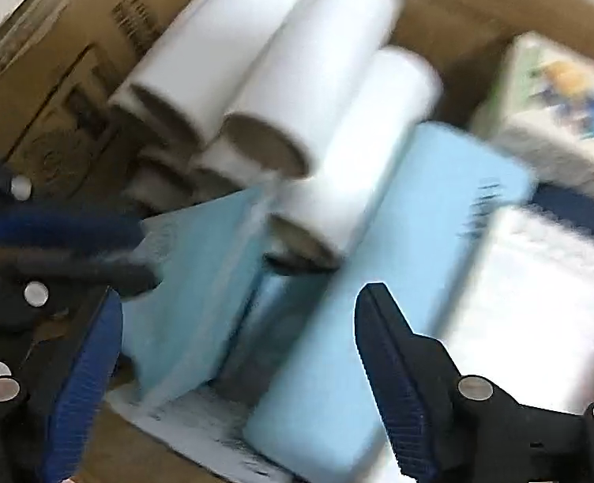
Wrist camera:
What's the front-to-back distance from the light-blue packet at (196, 286) to pixel (159, 104), relative to the camera?
a: 2.1 cm
b: 5.1 cm
c: 3.3 cm
d: 1.3 cm
c: 3.3 cm
The open cardboard box at (90, 40) is how far from the camera?
a: 20.4 cm
b: 43.3 cm
a: 20.4 cm
please estimate depth for the light-blue notebook at (392, 263)
a: 39.5 cm
b: 19.4 cm
b: 19.4 cm
Please tell me the depth of pixel (557, 336) as seen from the camera.
a: 9.2 cm
b: 16.7 cm
b: 16.7 cm
